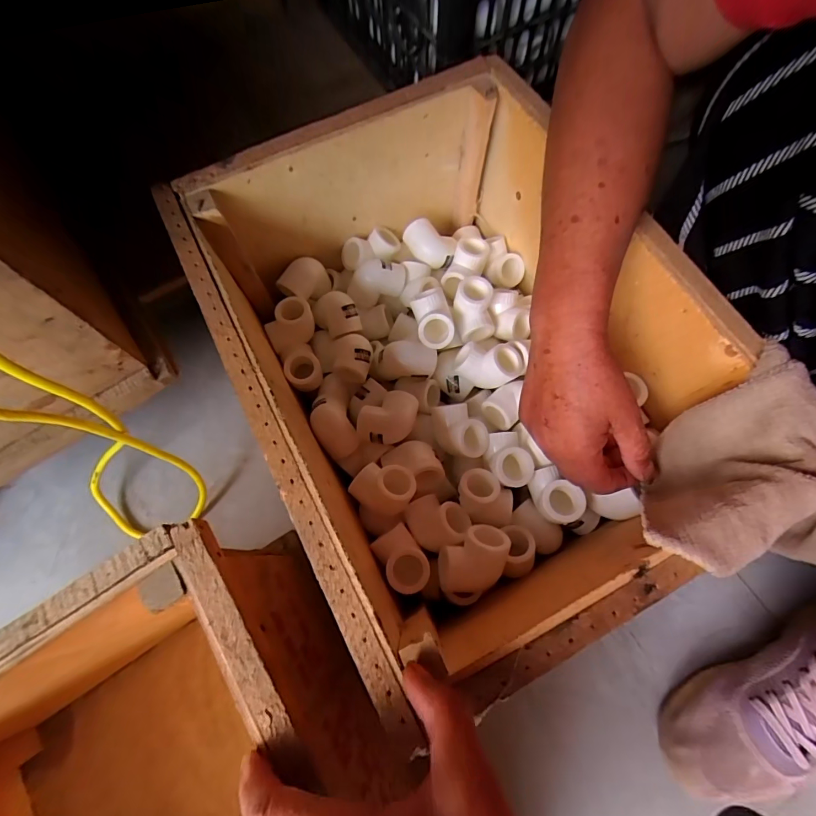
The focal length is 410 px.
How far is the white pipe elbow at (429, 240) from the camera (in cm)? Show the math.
Opposite edges: (405, 227), (450, 260)
True size ≈ 6.0 cm
Size in pixels = √((450 - 405)² + (260 - 227)²) = 56 px
Depth = focal length · true size / size in pixels = 410 · 6.0 / 56 = 43.9 cm
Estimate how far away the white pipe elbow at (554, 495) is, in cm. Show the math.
Opposite edges: (532, 478), (580, 519)
True size ≈ 5.4 cm
Size in pixels = √((580 - 532)² + (519 - 478)²) = 63 px
Depth = focal length · true size / size in pixels = 410 · 5.4 / 63 = 35.1 cm
